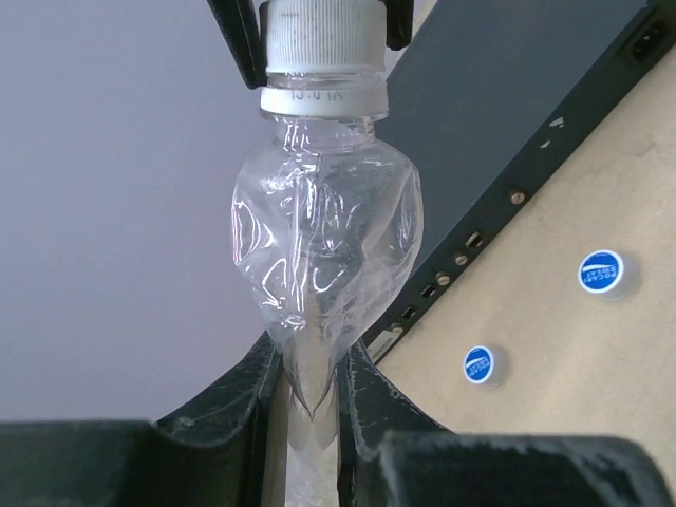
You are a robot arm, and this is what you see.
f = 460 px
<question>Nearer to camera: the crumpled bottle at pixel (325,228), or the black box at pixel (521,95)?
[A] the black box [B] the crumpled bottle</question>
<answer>B</answer>
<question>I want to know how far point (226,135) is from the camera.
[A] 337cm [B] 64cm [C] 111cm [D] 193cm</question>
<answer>B</answer>
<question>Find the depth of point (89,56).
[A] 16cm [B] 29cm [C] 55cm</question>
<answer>C</answer>
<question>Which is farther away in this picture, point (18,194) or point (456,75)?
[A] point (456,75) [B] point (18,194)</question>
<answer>B</answer>
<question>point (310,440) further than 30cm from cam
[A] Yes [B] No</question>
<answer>B</answer>
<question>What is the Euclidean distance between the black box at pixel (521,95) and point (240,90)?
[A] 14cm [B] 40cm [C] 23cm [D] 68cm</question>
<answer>B</answer>
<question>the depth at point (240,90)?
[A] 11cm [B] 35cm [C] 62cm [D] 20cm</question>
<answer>C</answer>
